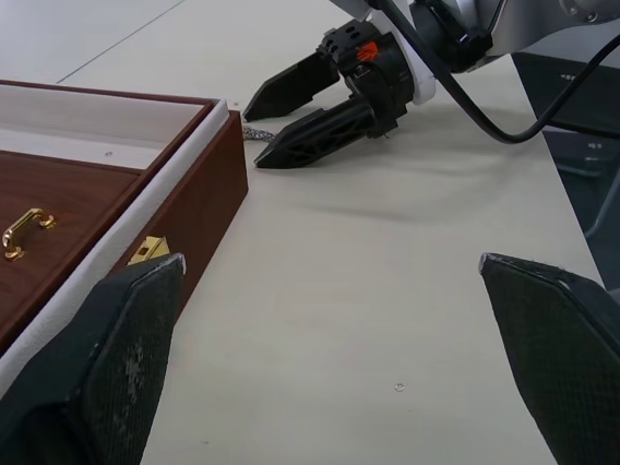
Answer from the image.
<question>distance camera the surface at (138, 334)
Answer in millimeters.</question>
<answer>approx. 72 mm</answer>
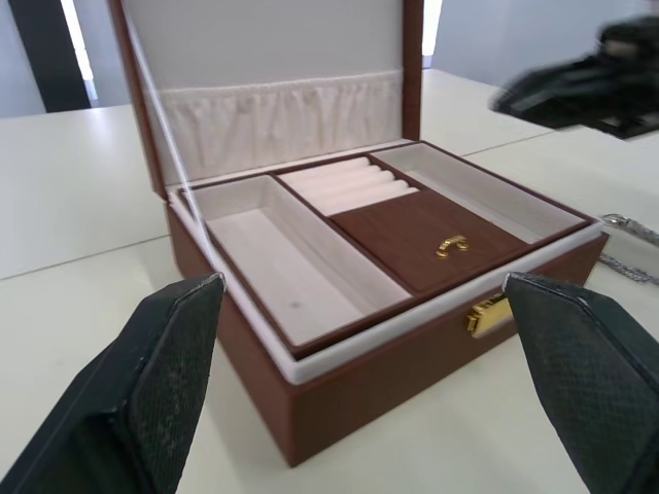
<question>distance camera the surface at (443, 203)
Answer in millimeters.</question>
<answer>approx. 253 mm</answer>
